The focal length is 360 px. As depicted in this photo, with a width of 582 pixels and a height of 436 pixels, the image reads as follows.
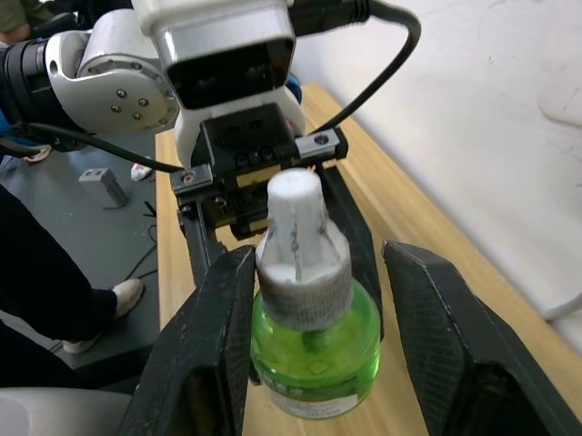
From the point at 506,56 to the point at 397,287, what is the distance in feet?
0.766

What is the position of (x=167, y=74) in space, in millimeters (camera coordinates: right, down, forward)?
(-39, -45, 108)

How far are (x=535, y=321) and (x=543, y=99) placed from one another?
15.4 centimetres

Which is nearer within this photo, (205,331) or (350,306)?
(205,331)

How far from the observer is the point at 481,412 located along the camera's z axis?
6.1 centimetres

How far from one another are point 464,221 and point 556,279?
9.7 centimetres

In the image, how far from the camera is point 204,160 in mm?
157

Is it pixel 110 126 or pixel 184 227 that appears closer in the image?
pixel 184 227

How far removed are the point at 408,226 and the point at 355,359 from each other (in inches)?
10.04

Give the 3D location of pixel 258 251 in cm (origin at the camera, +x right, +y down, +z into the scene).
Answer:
(-0.9, 0.8, 9.4)

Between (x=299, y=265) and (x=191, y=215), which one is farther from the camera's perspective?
(x=191, y=215)

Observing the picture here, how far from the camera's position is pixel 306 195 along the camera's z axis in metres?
0.080

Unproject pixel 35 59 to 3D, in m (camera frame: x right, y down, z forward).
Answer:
(-0.147, -0.092, 0.197)

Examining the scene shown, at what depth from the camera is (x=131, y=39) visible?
19.3 cm

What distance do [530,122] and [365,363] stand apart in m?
0.226

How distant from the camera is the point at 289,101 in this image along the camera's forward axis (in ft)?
0.525

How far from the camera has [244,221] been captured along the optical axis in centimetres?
16.4

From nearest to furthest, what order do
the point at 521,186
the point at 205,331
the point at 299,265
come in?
the point at 205,331 < the point at 299,265 < the point at 521,186

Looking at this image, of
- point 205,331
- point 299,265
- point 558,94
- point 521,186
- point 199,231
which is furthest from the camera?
point 521,186

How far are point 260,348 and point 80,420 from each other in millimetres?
323

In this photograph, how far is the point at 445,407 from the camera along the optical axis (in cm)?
6.6

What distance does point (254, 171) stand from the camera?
141 mm

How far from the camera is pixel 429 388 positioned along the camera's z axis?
0.236 ft
